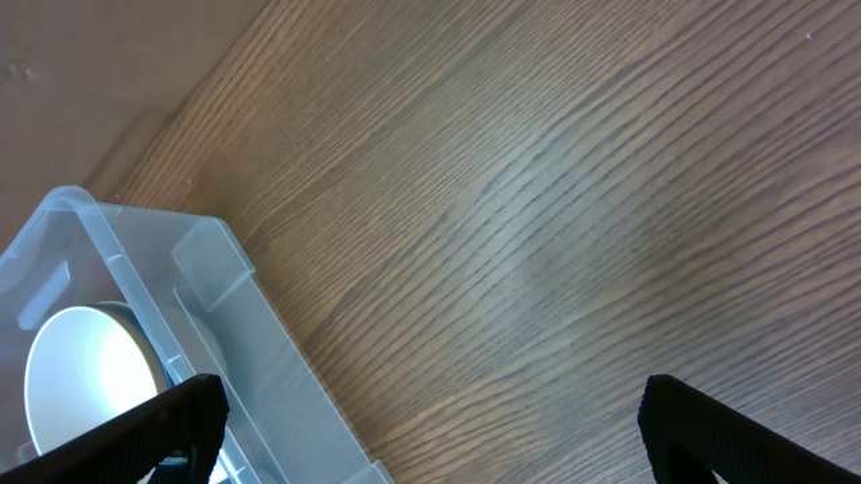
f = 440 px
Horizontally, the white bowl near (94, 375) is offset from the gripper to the left.
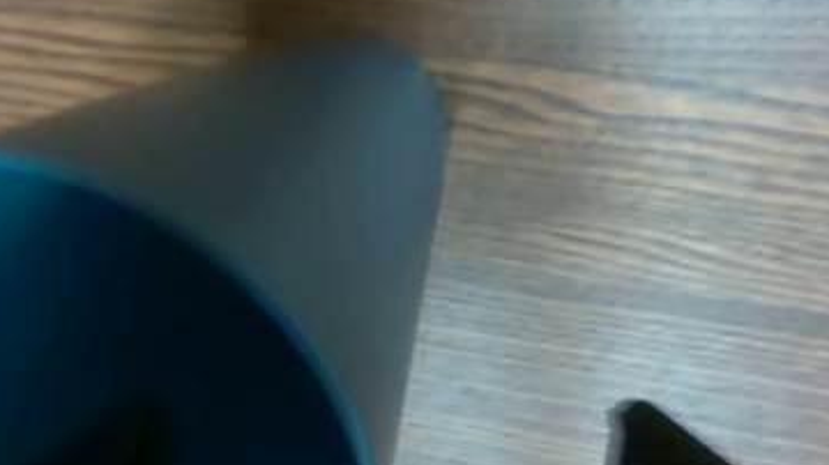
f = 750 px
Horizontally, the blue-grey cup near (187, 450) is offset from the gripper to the left.
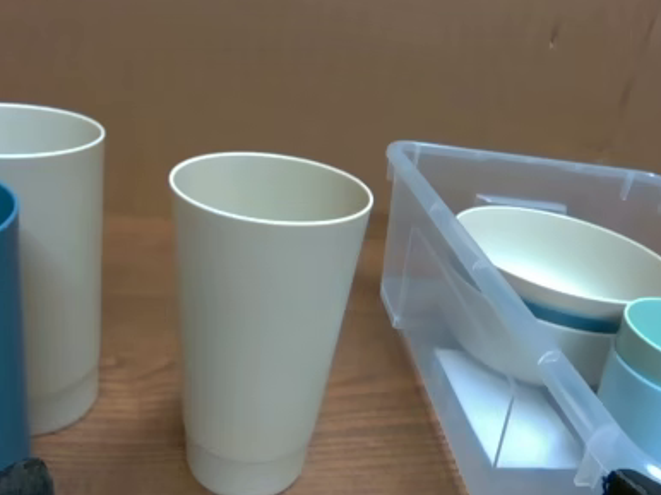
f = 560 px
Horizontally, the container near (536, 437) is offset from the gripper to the right.
